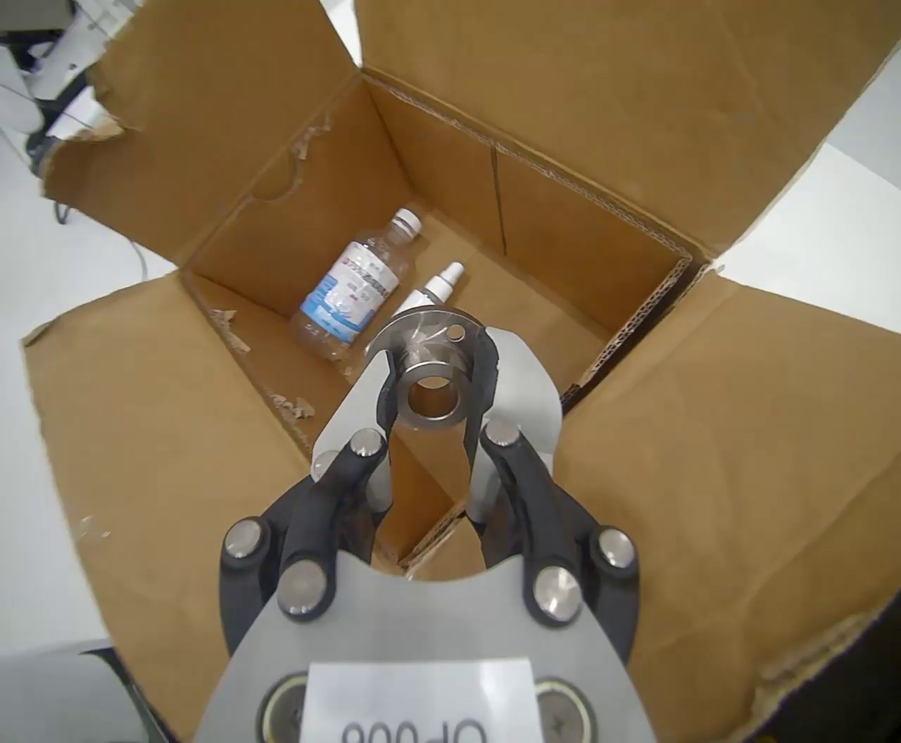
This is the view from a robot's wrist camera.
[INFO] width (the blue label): 61 mm
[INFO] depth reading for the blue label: 340 mm
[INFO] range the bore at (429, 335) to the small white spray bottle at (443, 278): 239 mm
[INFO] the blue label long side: 90 mm
